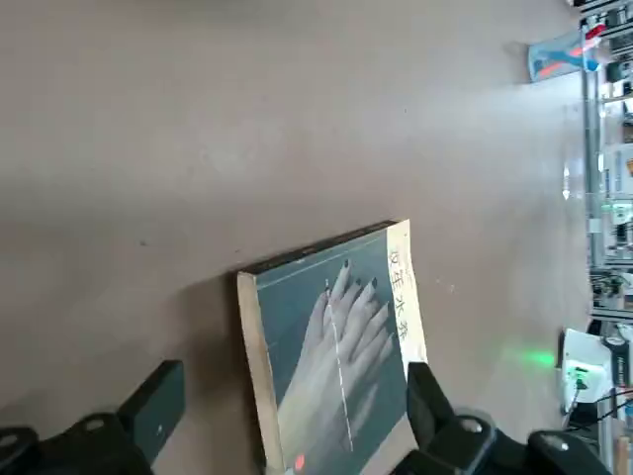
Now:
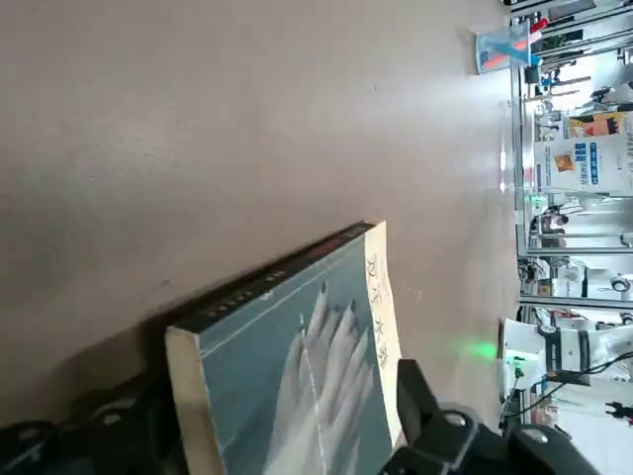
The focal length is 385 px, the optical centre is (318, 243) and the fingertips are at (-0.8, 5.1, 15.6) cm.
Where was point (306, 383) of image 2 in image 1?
[329, 327]
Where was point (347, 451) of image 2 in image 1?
[365, 391]
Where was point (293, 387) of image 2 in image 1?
[318, 326]
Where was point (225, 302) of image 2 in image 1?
[272, 262]
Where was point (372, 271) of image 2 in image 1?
[394, 259]
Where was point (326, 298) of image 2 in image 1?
[349, 272]
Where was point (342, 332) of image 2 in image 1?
[363, 300]
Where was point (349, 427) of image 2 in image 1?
[367, 373]
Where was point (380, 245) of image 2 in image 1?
[403, 239]
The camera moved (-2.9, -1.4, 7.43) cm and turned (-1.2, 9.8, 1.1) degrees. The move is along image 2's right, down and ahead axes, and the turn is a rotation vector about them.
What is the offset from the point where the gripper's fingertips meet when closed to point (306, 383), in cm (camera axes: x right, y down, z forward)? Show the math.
In image 1: (329, 327)
Lens distortion: small
Without the rotation = (329, 327) rotated by (1.2, -9.8, -1.1) degrees = (264, 320)
Disparity in y = 320 − 383 = -63 px
Pixels from centre = 320 − 243 = 77 px
Depth = (focal length × move down − pixels from centre × move ahead) ÷ disparity = (385 × (-1.4) − 77 × 7.43) ÷ (-63) = (-539 − 572.11) ÷ (-63) = -1111.11 ÷ (-63) = 17.6 cm
Right of the camera = (x − centre x) × depth ÷ focal length = (306 − 318) × 17.6 ÷ 385 = -0.5 cm
Down from the camera = (y − centre y) × depth ÷ focal length = (383 − 243) × 17.6 ÷ 385 = 6.4 cm
From the fingertips = (right, down, depth) − fingertips = (-0.5, 6.4, 17.6) − (-0.8, 5.1, 15.6) = (0.3, 1.3, 2.0) cm
Would the fingertips close on that exact spot? no
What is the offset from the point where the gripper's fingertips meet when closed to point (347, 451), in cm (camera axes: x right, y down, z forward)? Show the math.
In image 1: (365, 391)
Lens distortion: small
Without the rotation = (365, 391) rotated by (1.2, -9.8, -1.1) degrees = (302, 381)
Disparity in y = 381 − 451 = -70 px
Pixels from centre = 381 − 243 = 138 px
Depth = (focal length × move down − pixels from centre × move ahead) ÷ disparity = (385 × (-1.4) − 138 × 7.43) ÷ (-70) = (-539 − 1025.34) ÷ (-70) = -1564.34 ÷ (-70) = 22.3 cm
Right of the camera ≈ 1.7 cm
Down from the camera ≈ 12.2 cm
From the fingertips = (right, down, depth) − fingertips = (1.7, 12.2, 22.3) − (-0.8, 5.1, 15.6) = (2.5, 7.1, 6.7) cm
Would the fingertips close on that exact spot? no
